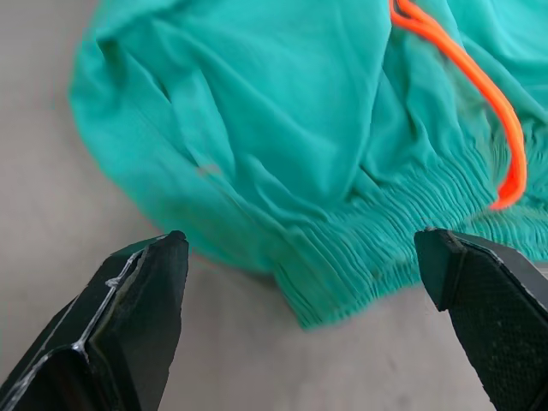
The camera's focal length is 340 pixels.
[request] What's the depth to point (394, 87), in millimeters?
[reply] Around 146 mm
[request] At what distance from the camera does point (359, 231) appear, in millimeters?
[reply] Around 119 mm
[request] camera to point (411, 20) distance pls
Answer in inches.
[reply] Around 6.1 in
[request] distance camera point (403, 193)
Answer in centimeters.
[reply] Around 12.6 cm
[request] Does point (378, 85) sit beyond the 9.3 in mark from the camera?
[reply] No
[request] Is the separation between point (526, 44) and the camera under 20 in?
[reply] Yes
